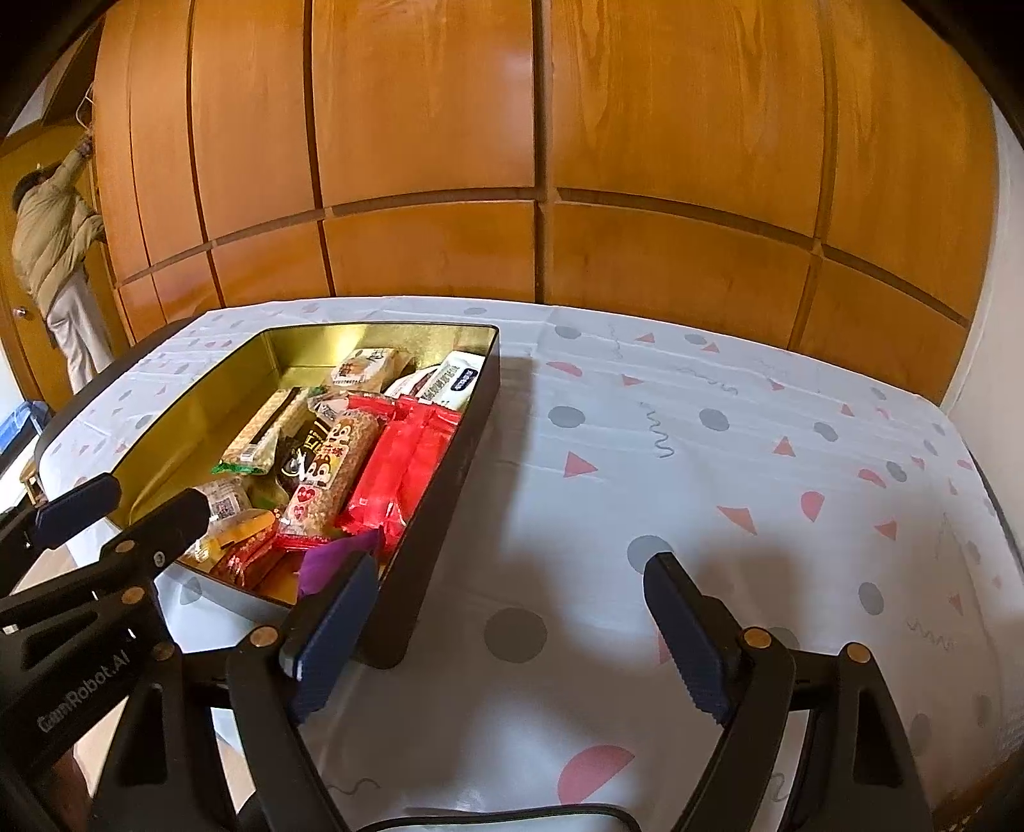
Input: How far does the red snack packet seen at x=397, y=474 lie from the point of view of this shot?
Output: Maybe 23.3 cm.
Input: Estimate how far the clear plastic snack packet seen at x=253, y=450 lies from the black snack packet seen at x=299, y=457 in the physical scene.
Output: It comes to 4.6 cm.
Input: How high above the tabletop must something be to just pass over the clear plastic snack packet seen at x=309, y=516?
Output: It reaches 4.7 cm.
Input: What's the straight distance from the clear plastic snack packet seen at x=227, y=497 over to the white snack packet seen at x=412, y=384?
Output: About 17.7 cm, straight-line.
